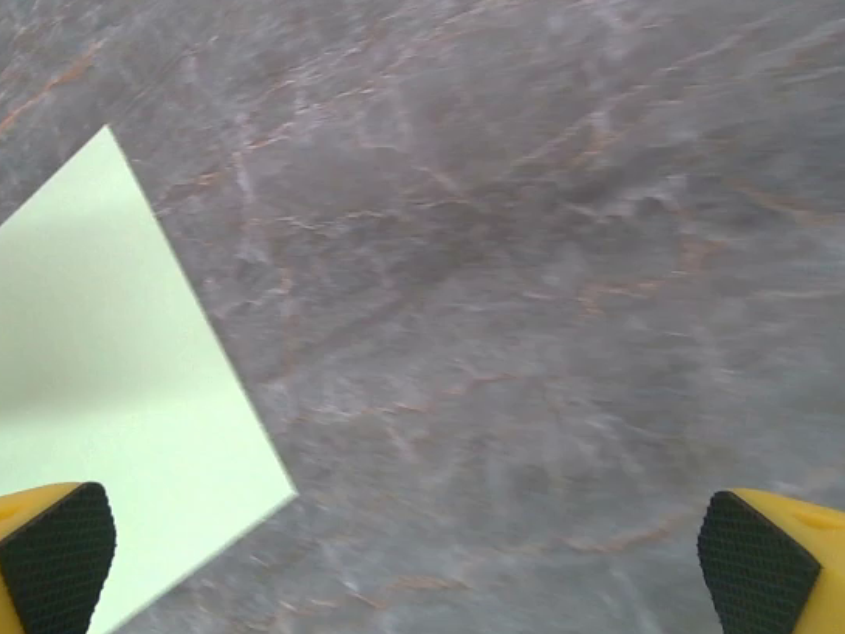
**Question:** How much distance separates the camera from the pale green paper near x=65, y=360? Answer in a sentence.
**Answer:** It's roughly 25.8 cm from the lens.

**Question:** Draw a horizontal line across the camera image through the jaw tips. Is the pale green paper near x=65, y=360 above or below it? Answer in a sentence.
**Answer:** The pale green paper near x=65, y=360 appears above the jaw tips in the camera image.

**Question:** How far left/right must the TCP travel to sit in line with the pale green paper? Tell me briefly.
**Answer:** From here, 14.6 cm to the left.

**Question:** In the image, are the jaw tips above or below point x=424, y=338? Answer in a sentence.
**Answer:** The jaw tips appear below point x=424, y=338 in the image.

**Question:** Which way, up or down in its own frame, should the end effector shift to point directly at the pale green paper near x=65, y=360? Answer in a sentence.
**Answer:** The gripper should go down.

